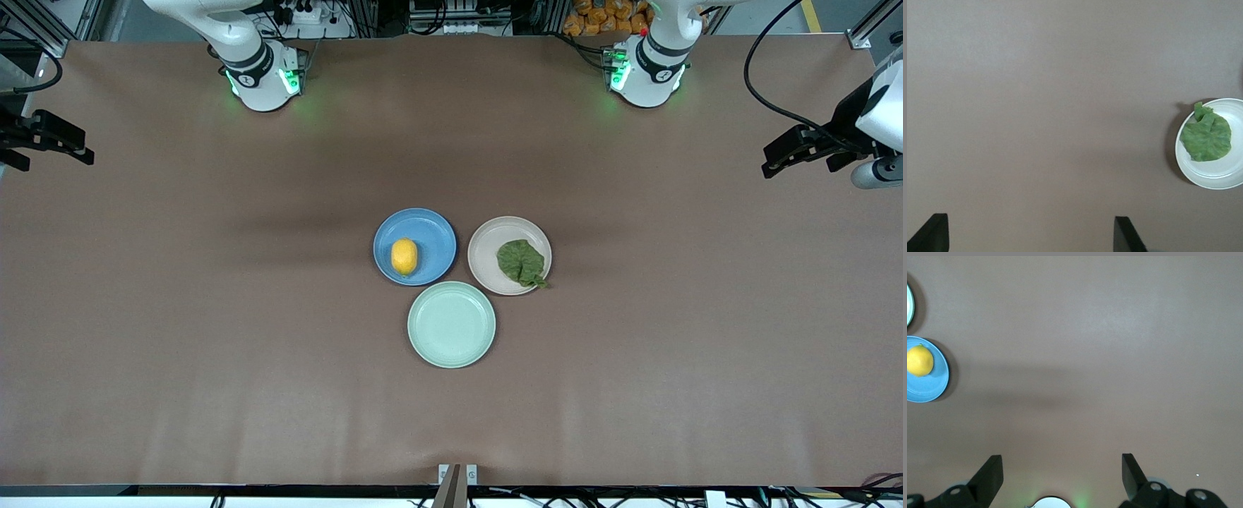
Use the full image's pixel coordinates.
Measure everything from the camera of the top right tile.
gripper opening for the lettuce located at (1207, 136) - 4.6 inches.
depth reading for the lettuce located at (1207, 136) - 23.4 inches.
